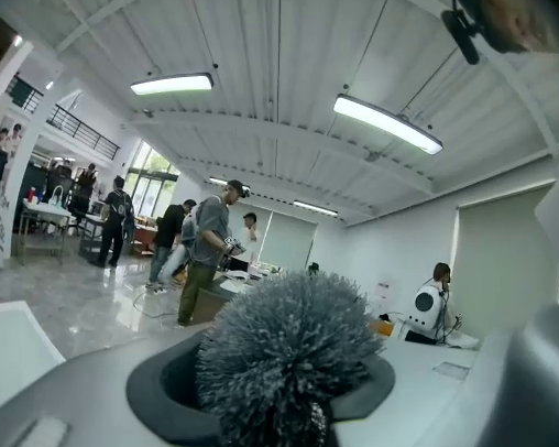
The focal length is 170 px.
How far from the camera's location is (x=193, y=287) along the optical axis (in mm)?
1342

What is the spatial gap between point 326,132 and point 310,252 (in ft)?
10.76

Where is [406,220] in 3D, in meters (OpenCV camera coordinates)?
(2.632, -0.105, 3.064)

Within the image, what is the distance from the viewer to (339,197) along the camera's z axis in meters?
4.13

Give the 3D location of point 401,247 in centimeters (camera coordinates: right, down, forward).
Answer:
(244.0, 42.3, 296.2)

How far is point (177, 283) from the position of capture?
2.60 m

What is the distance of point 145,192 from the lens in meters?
4.59

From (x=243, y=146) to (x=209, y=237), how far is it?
7.684ft

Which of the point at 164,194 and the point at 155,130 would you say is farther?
the point at 164,194

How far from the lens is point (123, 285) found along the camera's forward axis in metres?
1.74

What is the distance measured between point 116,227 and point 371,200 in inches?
206.47

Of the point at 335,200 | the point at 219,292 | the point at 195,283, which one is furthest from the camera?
the point at 335,200

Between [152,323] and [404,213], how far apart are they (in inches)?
183.45

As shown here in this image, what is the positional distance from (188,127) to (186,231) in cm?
237.6

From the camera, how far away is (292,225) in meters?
4.68

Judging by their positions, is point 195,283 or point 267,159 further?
point 267,159

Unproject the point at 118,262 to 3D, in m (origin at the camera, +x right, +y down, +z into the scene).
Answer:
(-3.170, 0.706, 2.375)

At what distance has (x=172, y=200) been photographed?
461.1 cm

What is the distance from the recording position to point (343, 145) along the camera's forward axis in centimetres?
221.1

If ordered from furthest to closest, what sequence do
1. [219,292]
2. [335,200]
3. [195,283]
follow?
[335,200] → [195,283] → [219,292]

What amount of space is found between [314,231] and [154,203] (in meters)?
5.08

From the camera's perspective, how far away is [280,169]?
11.828 ft

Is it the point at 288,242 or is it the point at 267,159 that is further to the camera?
the point at 288,242
